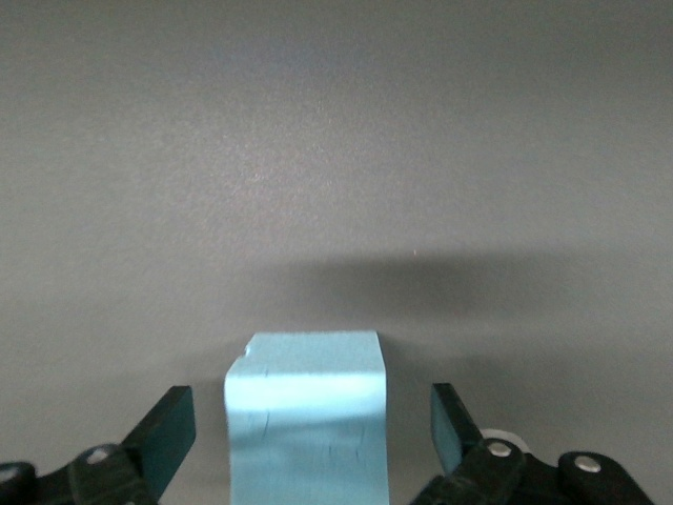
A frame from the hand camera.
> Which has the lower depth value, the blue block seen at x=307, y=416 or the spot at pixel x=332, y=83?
The blue block seen at x=307, y=416 is the nearer one.
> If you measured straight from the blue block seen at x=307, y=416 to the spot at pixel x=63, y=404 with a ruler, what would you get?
Roughly 140 millimeters.
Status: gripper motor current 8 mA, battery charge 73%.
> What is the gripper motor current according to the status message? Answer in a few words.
8 mA
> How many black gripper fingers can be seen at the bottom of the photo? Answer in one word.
Two
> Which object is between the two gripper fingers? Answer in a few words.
A light blue block
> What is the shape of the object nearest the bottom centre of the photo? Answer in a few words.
A rectangular block
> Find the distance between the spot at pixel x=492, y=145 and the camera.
Close to 188 millimeters.
